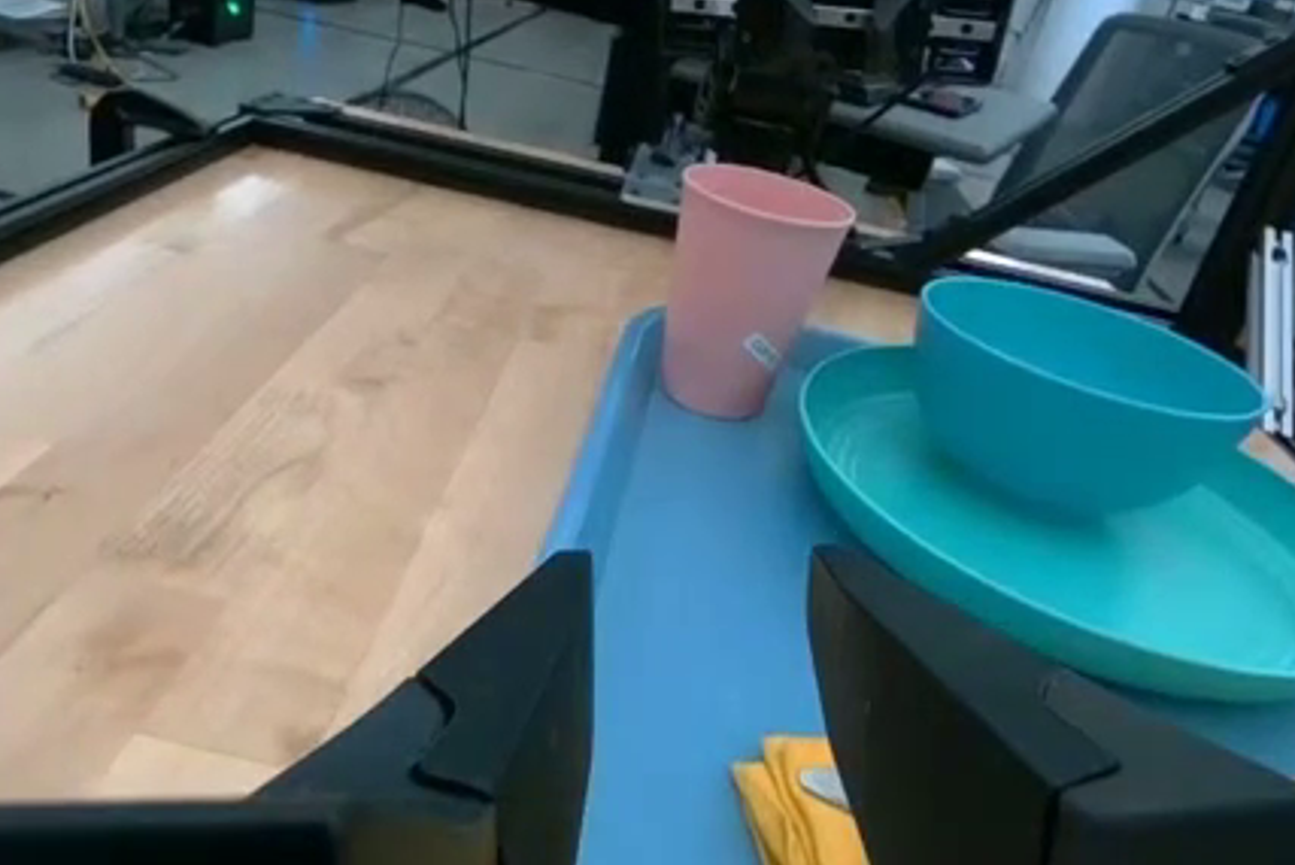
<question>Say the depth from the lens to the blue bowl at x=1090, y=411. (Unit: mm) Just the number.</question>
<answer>380</answer>
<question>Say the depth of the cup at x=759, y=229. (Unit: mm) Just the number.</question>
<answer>428</answer>
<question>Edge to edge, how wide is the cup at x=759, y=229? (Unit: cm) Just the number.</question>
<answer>6.5</answer>
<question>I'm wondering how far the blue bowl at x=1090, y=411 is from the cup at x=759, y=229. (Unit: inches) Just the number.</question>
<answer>6.0</answer>
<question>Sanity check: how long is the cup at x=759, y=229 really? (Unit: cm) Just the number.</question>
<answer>12.2</answer>
